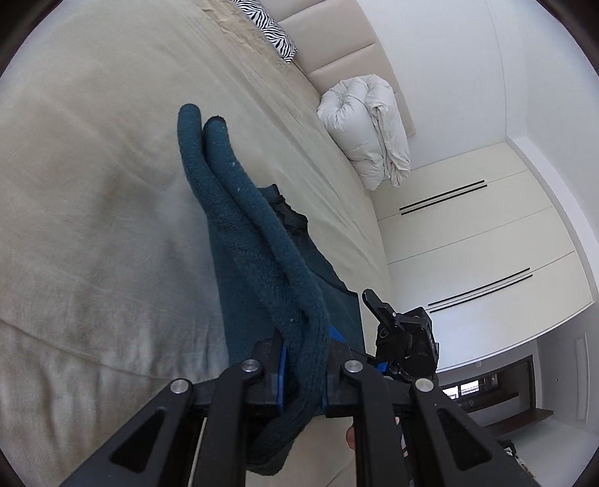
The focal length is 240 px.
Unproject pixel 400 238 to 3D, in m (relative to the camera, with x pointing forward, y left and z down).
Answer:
(2.084, -0.961, -0.059)

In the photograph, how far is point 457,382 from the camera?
2276 millimetres

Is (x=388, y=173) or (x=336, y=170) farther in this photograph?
(x=388, y=173)

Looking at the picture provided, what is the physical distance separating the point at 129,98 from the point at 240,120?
21.7 centimetres

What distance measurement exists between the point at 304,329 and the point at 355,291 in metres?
0.517

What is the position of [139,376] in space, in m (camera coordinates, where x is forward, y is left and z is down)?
(0.117, 0.114, 0.092)

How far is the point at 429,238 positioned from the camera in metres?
1.906

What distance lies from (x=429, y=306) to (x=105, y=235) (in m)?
1.999

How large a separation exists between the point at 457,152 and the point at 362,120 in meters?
1.737

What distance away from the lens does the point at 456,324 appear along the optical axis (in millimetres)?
1443

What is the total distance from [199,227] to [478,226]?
2226mm

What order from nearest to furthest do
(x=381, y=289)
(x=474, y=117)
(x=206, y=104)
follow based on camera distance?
(x=206, y=104) < (x=381, y=289) < (x=474, y=117)

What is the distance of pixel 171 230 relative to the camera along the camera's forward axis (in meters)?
0.181

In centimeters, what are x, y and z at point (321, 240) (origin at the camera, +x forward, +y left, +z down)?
(48.4, -4.6, -0.6)

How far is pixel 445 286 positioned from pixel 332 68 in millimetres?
1881

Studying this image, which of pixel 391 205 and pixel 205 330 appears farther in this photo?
pixel 391 205

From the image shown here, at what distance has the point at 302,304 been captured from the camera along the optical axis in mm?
93

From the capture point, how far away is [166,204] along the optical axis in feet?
0.593

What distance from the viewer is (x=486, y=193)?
170.1 centimetres

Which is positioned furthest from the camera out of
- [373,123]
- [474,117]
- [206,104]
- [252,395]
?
[474,117]

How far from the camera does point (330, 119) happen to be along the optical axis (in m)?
1.120

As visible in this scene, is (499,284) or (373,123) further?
(499,284)

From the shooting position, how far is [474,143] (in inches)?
73.27
